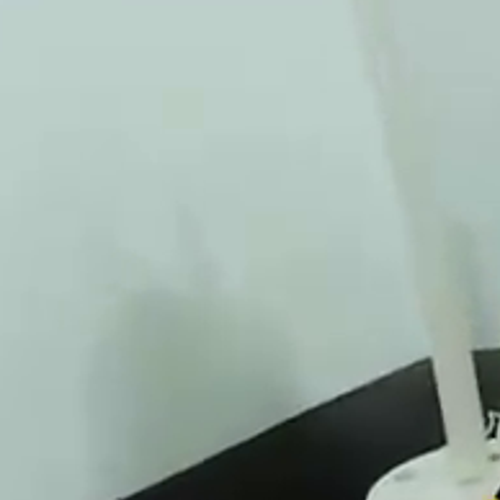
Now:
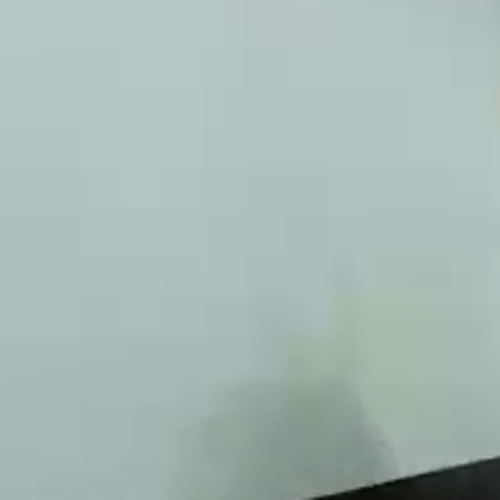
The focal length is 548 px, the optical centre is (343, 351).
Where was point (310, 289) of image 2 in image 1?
[135, 227]
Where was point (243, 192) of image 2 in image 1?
[36, 134]
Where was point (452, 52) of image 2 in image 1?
out of view
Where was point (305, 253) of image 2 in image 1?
[121, 187]
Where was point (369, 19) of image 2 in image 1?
out of view
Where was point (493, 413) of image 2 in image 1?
[382, 322]
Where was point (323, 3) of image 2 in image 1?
out of view
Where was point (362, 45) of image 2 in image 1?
out of view
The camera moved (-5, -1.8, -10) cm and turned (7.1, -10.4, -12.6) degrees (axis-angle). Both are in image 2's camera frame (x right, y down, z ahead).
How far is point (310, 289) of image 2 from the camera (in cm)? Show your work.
Same point in image 1: (135, 227)
Lens distortion: too large to triangulate
Depth by eye ≈ 66.5 cm
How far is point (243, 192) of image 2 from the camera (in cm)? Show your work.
Same point in image 1: (36, 134)
Lens distortion: too large to triangulate
Depth by eye ≈ 61.3 cm
